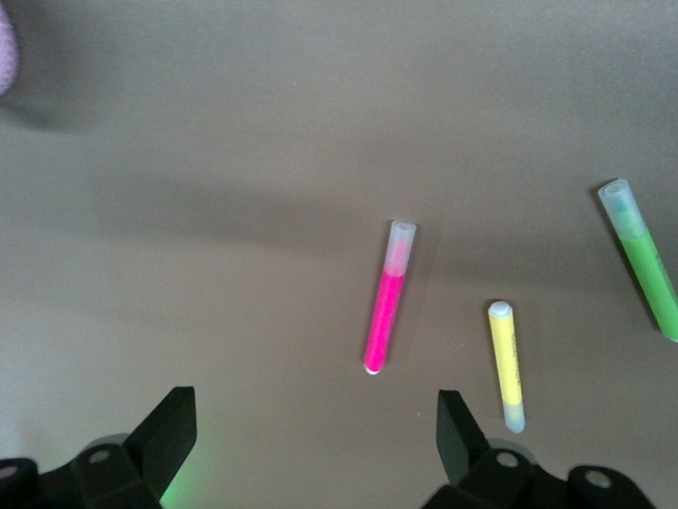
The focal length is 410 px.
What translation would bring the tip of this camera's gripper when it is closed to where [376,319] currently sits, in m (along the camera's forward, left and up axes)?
(0.139, -0.036, 0.018)

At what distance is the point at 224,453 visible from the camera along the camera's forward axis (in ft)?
1.386

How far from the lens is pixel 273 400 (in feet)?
1.216

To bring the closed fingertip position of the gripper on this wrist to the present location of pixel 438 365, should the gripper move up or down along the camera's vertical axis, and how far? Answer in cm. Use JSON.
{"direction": "down", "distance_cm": 2.2}

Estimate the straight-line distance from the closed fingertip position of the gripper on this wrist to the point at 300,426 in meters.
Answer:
0.243

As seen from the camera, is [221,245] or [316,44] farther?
[221,245]

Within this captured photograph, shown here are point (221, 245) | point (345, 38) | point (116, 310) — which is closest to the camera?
point (345, 38)

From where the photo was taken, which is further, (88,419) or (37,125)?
(88,419)

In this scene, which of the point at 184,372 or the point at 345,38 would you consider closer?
the point at 345,38

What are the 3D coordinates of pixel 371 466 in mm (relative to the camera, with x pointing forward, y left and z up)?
(403, -29, -204)

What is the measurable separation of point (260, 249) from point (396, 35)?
0.527 ft

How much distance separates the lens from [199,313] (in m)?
0.329

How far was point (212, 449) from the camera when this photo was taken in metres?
0.421

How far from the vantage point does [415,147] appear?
24.2 cm

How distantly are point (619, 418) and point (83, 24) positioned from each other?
464 mm

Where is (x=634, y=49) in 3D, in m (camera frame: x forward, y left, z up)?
(0.203, -0.145, 0.104)

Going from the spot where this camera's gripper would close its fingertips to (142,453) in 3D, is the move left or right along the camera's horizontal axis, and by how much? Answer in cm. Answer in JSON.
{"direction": "left", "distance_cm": 4.6}

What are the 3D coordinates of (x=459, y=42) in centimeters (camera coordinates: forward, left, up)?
(21.1, -6.1, 11.2)

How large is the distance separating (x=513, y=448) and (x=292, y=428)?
201 millimetres

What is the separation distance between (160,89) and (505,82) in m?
0.197

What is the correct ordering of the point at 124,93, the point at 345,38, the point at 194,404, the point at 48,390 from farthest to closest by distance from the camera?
the point at 48,390 > the point at 124,93 > the point at 345,38 > the point at 194,404

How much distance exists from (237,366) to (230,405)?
0.177 feet

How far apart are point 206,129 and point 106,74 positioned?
64mm

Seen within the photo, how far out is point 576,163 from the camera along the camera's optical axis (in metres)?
0.235

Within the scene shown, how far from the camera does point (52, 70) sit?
0.798 ft

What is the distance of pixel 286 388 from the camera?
0.361m

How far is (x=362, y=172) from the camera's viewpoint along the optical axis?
0.253 m
